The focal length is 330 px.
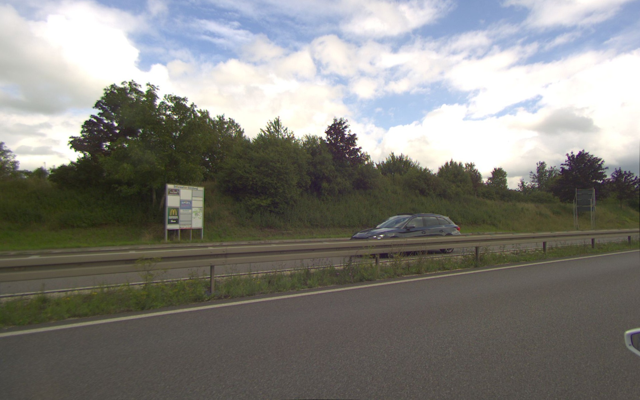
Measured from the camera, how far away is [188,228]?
2073 cm

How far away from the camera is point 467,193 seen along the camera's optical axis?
4490 centimetres

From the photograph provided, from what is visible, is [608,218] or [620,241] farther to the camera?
[608,218]

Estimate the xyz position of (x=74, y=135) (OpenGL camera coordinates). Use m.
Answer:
(-16.45, 4.25, -21.76)

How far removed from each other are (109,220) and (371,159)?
33397 mm

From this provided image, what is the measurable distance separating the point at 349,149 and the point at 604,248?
23.3 m

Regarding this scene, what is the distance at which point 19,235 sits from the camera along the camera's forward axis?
695 inches

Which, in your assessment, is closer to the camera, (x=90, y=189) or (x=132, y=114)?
(x=132, y=114)

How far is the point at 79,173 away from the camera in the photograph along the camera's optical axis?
2114cm

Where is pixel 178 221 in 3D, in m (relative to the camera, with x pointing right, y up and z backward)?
(-8.82, -1.12, -20.14)

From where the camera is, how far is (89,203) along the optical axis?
67.5 feet

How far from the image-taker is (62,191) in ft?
69.1

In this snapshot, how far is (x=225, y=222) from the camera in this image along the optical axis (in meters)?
24.2

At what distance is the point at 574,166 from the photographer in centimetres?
4900

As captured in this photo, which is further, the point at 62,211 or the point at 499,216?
the point at 499,216

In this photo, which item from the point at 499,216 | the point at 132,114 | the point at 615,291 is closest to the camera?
the point at 615,291

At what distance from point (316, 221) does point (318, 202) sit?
2.84 metres

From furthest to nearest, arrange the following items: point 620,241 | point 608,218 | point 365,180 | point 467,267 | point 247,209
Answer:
point 608,218, point 365,180, point 247,209, point 620,241, point 467,267

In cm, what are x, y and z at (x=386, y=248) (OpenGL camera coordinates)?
(156, -106, -793)

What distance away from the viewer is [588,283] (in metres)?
6.54

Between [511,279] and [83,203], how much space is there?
23160mm

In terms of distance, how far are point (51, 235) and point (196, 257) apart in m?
18.2

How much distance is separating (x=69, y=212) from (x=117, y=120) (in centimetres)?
739
